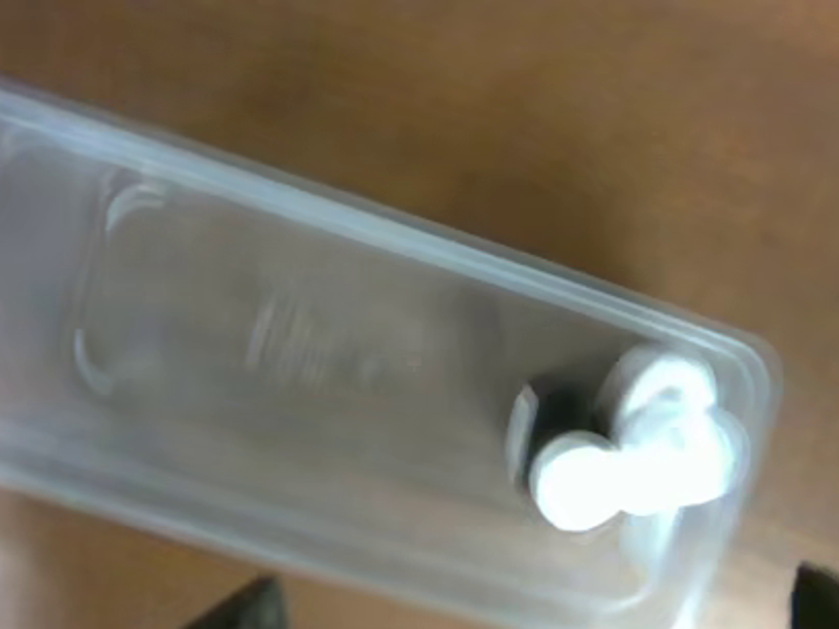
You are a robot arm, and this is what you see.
(1) Quick one: is the white cap located at (x=576, y=469) right or left of the gripper in the frame?
Solution: right
(2) Quick check: if the gripper pushes 30 cm straight ahead, do the fingertips stop short of the white cap located at (x=576, y=469)?
Solution: nope
